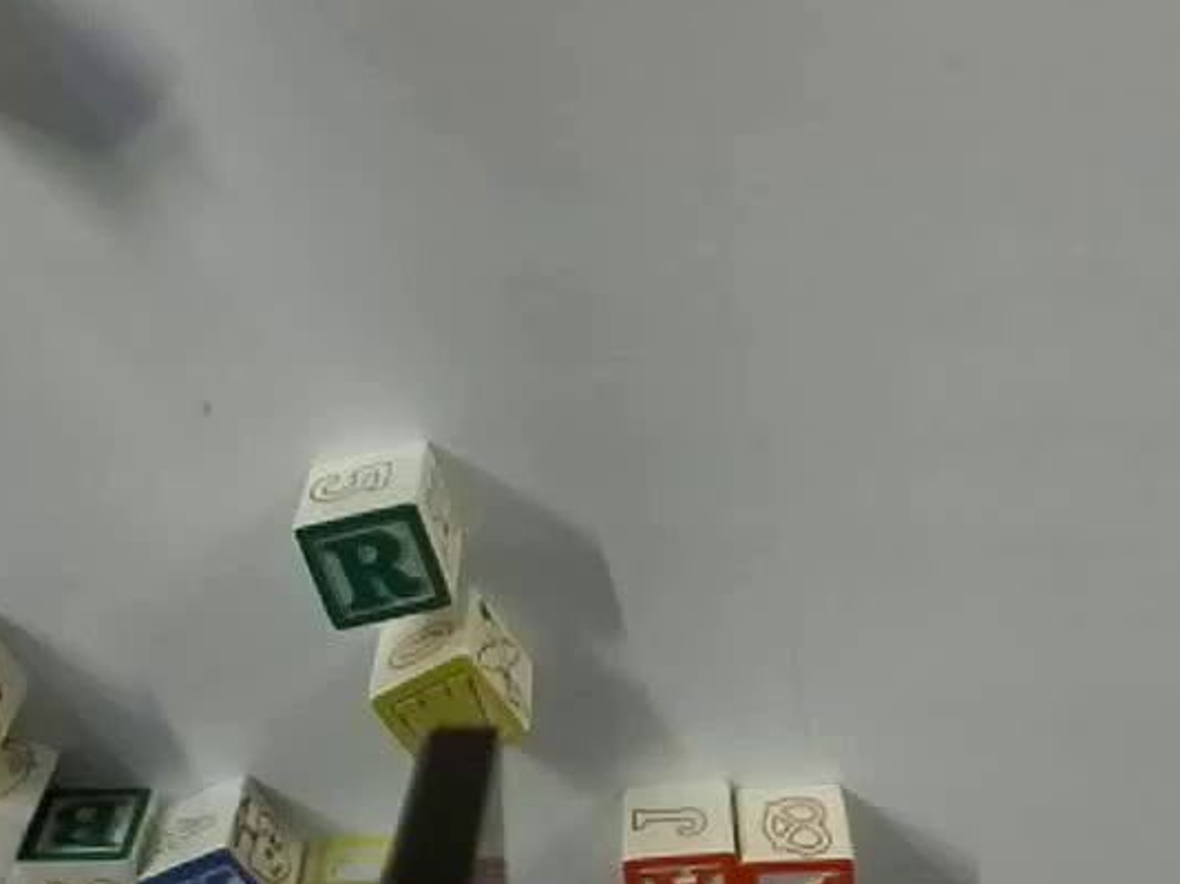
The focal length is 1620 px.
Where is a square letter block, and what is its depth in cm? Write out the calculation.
Location: (376, 529)
Edges: (360, 455), (395, 617)
Apparent size = √((395 − 360)² + (617 − 455)²) = 166 px
Actual size ≈ 4.0 cm
Depth = focal length × actual size / apparent size = 1620 × 4.0 / 166 = 39.0 cm
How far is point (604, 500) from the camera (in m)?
0.40
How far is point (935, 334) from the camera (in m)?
0.38
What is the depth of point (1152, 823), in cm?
46.0
